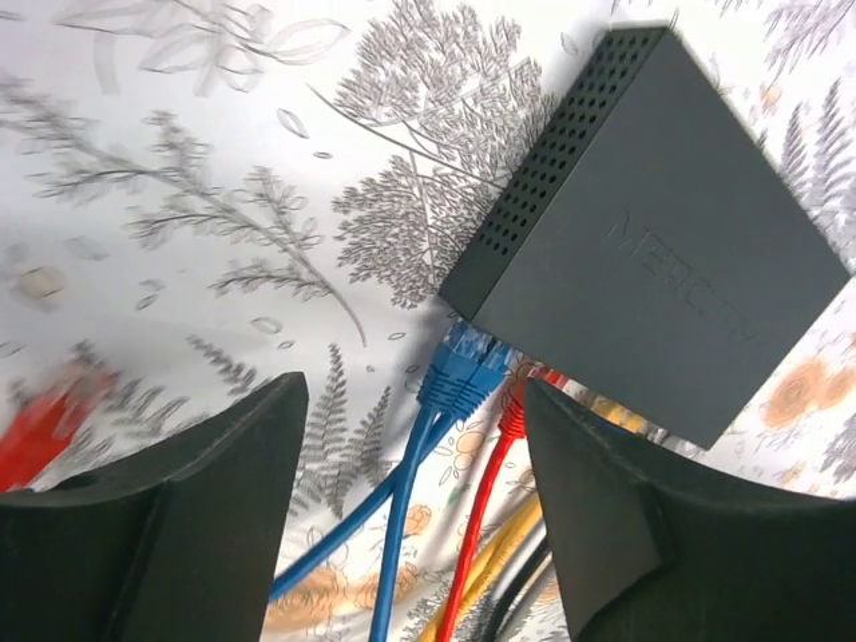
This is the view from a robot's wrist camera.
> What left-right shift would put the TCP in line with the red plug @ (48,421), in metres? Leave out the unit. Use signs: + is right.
-0.104
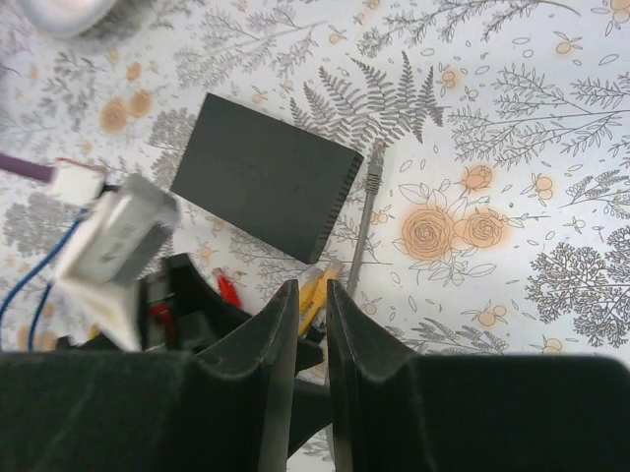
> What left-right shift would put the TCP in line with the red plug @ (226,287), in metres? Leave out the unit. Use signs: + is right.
-0.082
